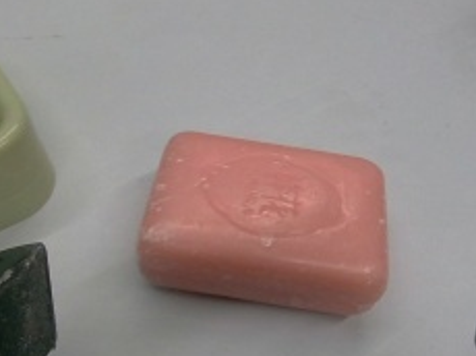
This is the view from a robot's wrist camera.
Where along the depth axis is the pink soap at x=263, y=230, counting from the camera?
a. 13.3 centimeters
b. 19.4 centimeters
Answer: a
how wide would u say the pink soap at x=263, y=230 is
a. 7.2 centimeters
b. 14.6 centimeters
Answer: a
